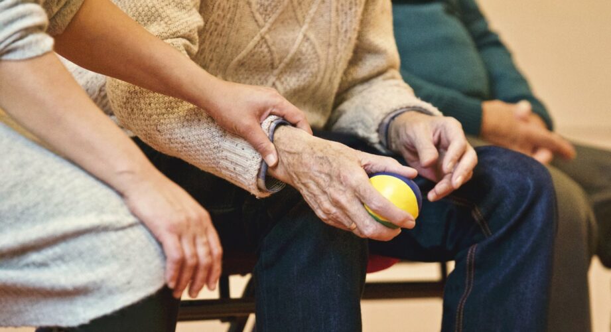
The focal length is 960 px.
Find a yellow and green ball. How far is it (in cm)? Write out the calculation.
Pixel: (397, 194)
Opposite edges: (370, 175), (419, 212)
Span in the image = √((419 - 370)² + (212 - 175)²) = 61 px
Physical span ≈ 6.4 cm
Depth = focal length · physical span / span in the image = 960 · 6.4 / 61 = 100.7 cm
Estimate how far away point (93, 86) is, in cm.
111.9
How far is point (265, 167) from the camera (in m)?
1.057
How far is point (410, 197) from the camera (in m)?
1.002
